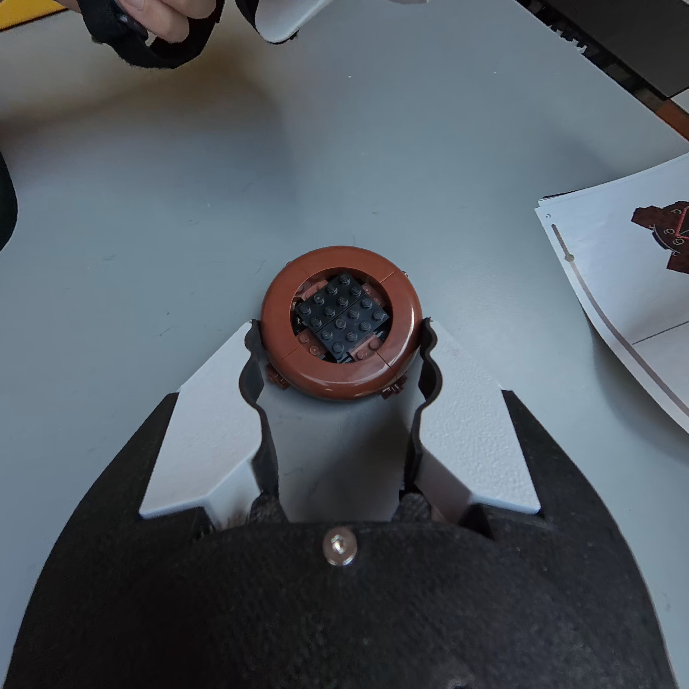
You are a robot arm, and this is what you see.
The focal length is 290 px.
The point at x=529, y=328 — depth?
[A] 0.155m
[B] 0.235m
-> [A]
the point at x=404, y=57 vs the grey tabletop at pixel x=186, y=186, which is further away
[A] the point at x=404, y=57
[B] the grey tabletop at pixel x=186, y=186
-> [A]
What's the distance to the point at x=417, y=127 from the camera position?
[A] 0.047m
[B] 0.095m
[C] 0.023m
[D] 0.193m
-> [D]
Compared with the point at x=198, y=224, is the point at x=20, y=62 farther from the camera?
[A] Yes
[B] No
-> [A]
What distance separates the point at x=408, y=128 from the camera?
[A] 0.893m
[B] 0.193m
[C] 0.415m
-> [B]
